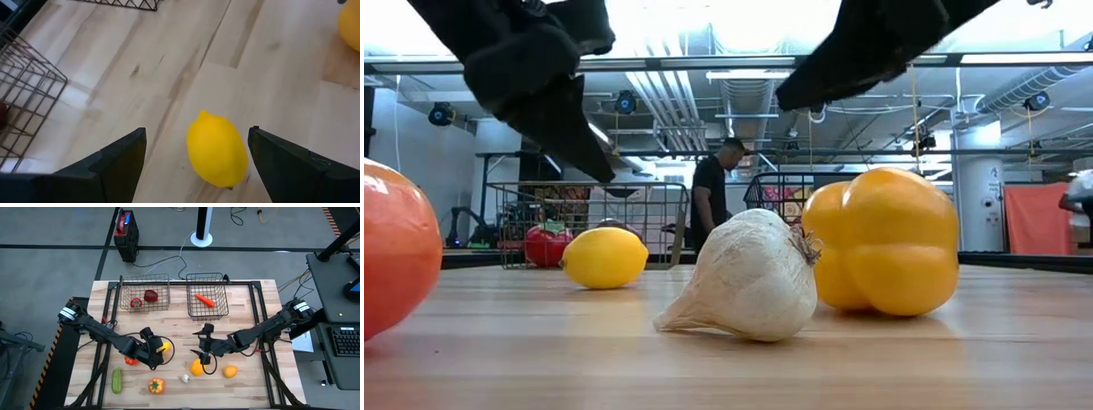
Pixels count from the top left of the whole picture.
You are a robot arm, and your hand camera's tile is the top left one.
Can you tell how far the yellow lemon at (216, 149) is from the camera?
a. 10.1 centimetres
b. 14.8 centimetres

b.

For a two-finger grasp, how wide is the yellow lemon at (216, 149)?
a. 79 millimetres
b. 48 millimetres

b.

